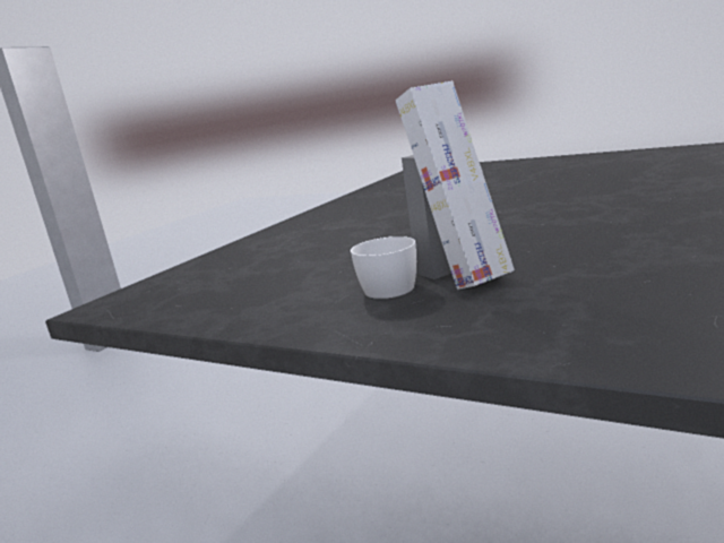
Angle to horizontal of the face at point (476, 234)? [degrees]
71
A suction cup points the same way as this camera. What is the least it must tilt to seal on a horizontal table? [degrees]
73
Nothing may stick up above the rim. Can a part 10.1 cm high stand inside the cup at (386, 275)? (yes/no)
no
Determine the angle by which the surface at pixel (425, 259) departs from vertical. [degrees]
1
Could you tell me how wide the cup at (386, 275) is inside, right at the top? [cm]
7.4
